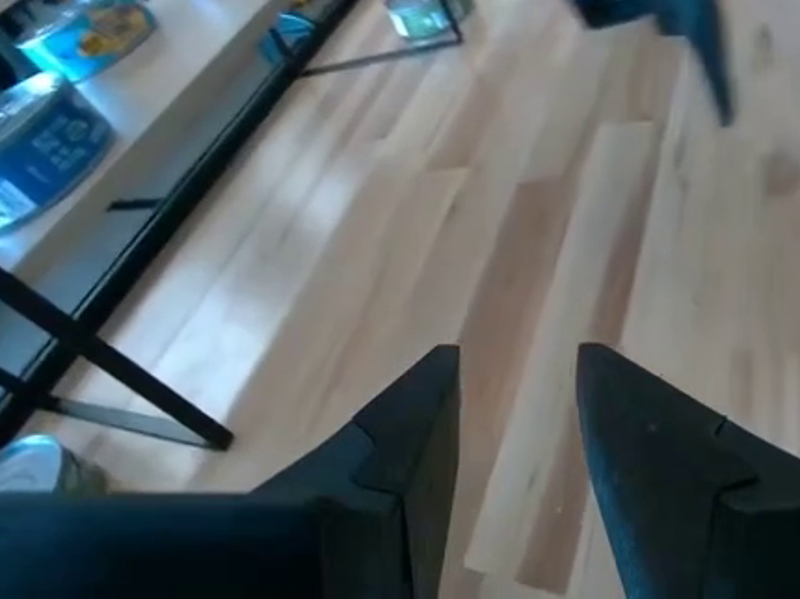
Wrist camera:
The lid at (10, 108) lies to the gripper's left.
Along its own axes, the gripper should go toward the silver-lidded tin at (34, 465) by 26.0 centimetres left and 16.6 centimetres down.
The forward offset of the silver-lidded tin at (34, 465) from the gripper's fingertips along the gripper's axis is 18.4 centimetres.
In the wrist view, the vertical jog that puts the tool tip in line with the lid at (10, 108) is 3.1 centimetres up.
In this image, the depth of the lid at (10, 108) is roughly 28.1 centimetres.
